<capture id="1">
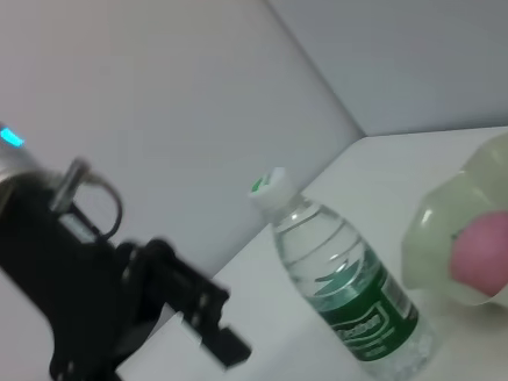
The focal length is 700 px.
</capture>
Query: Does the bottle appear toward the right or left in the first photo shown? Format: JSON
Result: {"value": "right"}
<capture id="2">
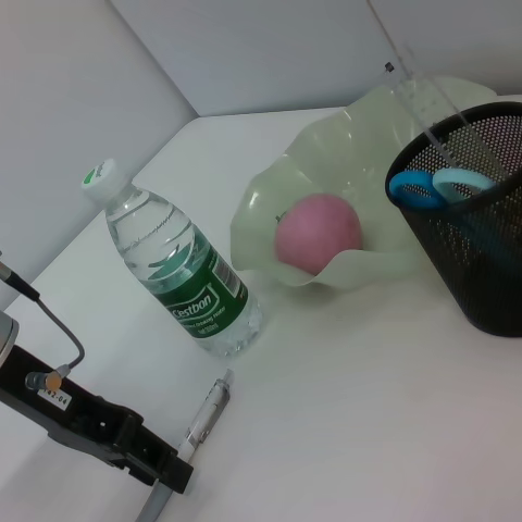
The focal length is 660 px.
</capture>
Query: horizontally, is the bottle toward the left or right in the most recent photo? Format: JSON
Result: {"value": "left"}
